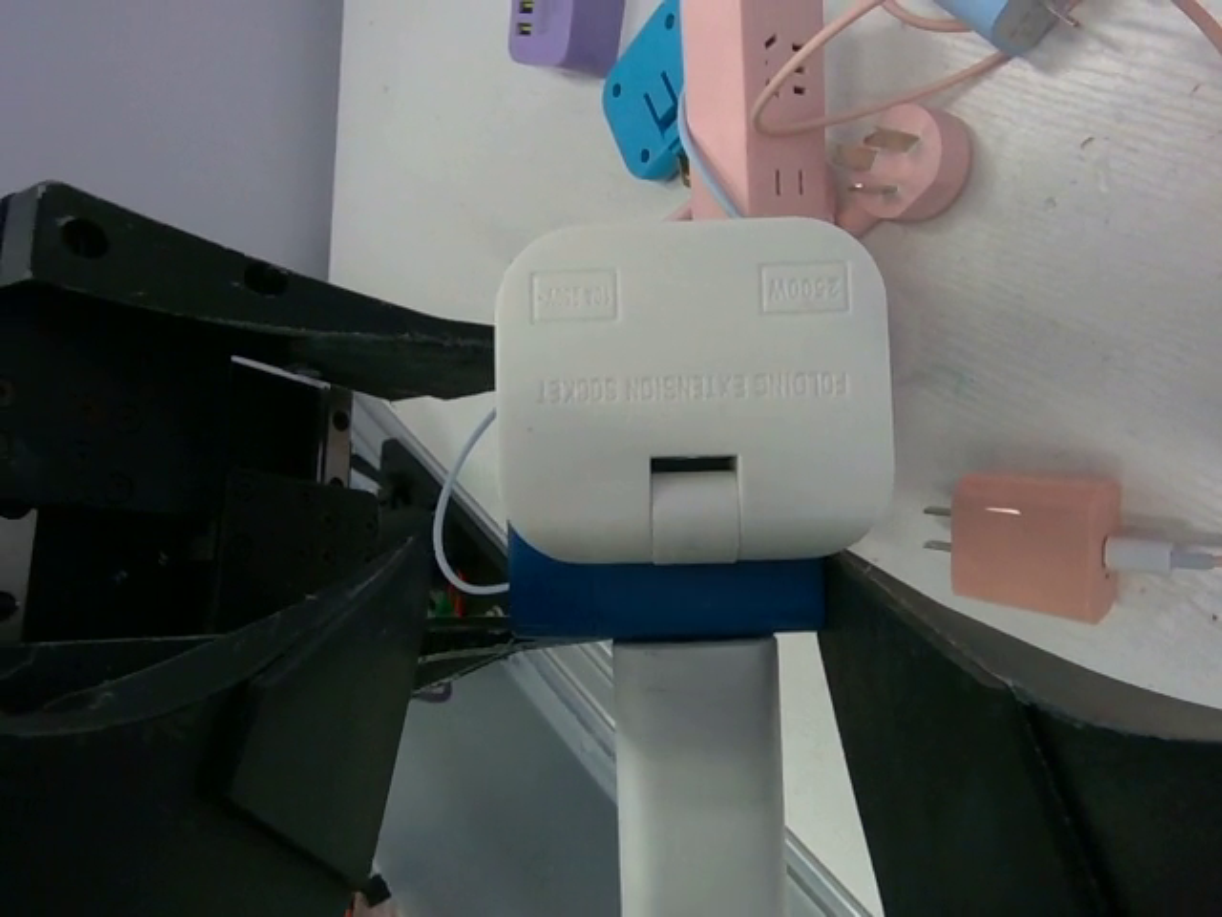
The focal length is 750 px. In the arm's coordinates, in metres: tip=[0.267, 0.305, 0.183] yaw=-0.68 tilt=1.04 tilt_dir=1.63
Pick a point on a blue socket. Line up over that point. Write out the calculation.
Blue socket: at (669, 597)
Where the gripper would land: (962, 470)
Offset right in the image: about 0.016 m (as if seen from straight overhead; perspective puts the point's pixel left of the landing spot)
Offset up in the image: about -0.002 m
Image right, in the arm's axes = (cos(yaw), sin(yaw)) = (cos(-0.68), sin(-0.68)) = (0.778, -0.629)
Image up, in the arm's axes = (-sin(yaw), cos(yaw)) = (0.629, 0.778)
Move = offset right * image right + offset up * image up = 0.016 * (0.778, -0.629) + (-0.002) * (0.629, 0.778) = (0.011, -0.012) m
New position = tip + move = (0.267, 0.305) + (0.011, -0.012) = (0.278, 0.293) m
Distance to move = sqrt(0.011^2 + (-0.012)^2) = 0.016 m
Lined up before the move (within 0.02 m)? 0.016 < 0.02, so yes
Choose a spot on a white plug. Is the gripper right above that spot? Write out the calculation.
White plug: at (694, 409)
Where the gripper would land: (962, 470)
Offset right in the image: about 0.025 m (as if seen from straight overhead; perspective puts the point's pixel left of the landing spot)
Offset up in the image: about 0.032 m
Image right, in the arm's axes = (cos(yaw), sin(yaw)) = (cos(-0.68), sin(-0.68)) = (0.778, -0.629)
Image up, in the arm's axes = (-sin(yaw), cos(yaw)) = (0.629, 0.778)
Move = offset right * image right + offset up * image up = 0.025 * (0.778, -0.629) + 0.032 * (0.629, 0.778) = (0.040, 0.009) m
New position = tip + move = (0.267, 0.305) + (0.040, 0.009) = (0.307, 0.314) m
Distance to move = sqrt(0.040^2 + 0.009^2) = 0.041 m
Lined up (within 0.02 m)? 0.041 >= 0.02, so no
